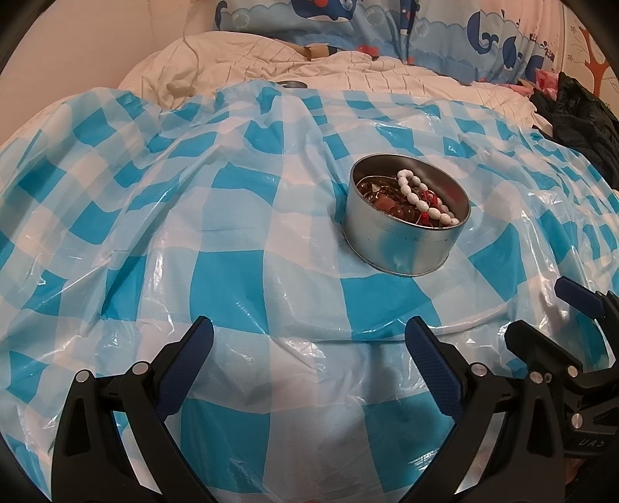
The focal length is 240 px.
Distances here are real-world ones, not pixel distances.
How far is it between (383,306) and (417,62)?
1.008m

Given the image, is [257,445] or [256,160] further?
[256,160]

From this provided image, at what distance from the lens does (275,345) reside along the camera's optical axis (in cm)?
13.9

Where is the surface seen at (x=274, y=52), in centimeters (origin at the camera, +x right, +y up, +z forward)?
(-12.0, 72.0, 63.2)

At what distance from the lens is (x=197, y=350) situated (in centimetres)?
9.4

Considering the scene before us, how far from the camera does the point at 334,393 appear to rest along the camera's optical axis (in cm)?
11.6

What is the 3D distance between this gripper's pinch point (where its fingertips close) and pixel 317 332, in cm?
1.4

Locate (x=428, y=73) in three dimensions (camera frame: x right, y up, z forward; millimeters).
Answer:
(446, 661, 613)

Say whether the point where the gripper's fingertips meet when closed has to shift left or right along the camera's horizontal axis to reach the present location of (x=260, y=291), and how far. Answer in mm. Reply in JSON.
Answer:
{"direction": "left", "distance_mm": 29}

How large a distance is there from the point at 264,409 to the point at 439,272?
15.2cm

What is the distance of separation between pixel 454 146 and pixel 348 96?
27.0cm

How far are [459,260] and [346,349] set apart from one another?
11.8 cm

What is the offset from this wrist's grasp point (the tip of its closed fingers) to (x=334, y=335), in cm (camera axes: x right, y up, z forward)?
(1.6, -1.3, 0.1)

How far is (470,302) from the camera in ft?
0.433

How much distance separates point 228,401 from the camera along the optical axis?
0.372ft

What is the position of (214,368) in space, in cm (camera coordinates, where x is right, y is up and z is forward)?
(-5.7, -7.2, 12.7)

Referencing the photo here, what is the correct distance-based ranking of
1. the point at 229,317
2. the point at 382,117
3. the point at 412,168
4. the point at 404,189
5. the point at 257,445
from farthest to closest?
the point at 382,117 → the point at 412,168 → the point at 404,189 → the point at 229,317 → the point at 257,445

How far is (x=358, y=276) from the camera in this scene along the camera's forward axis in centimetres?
16.4

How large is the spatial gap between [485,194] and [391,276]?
0.160 m

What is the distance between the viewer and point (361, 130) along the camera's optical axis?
0.917 feet

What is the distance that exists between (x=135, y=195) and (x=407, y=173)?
25.2cm

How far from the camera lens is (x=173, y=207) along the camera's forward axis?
168 millimetres

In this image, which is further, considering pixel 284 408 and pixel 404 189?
pixel 404 189

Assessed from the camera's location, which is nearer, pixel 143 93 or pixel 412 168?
pixel 412 168

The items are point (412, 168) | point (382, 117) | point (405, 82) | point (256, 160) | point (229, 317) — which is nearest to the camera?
point (229, 317)

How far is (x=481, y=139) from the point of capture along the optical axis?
316mm

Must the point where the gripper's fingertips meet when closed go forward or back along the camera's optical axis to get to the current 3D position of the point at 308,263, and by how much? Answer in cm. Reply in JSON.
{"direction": "forward", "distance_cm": 3.5}
